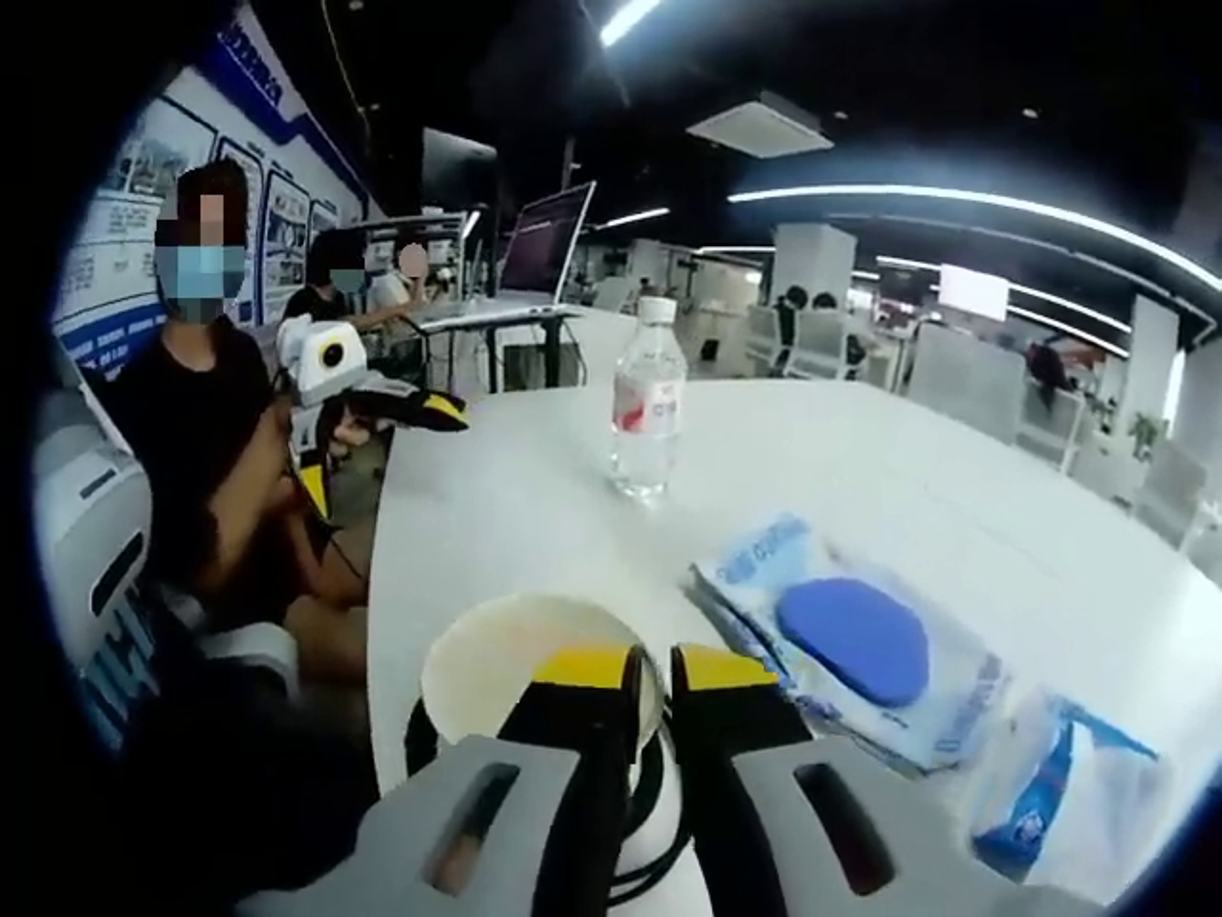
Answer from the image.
What is the 3D position of the laptop relative to the camera, given as x, y, z in centimetres with axes x right, y down, z forward? (-23.3, -38.2, 72.8)
Give three numbers, x, y, z, in centimetres: the position of the bottle relative to the camera, with axes x right, y down, z forward. (0.4, -7.7, 32.3)
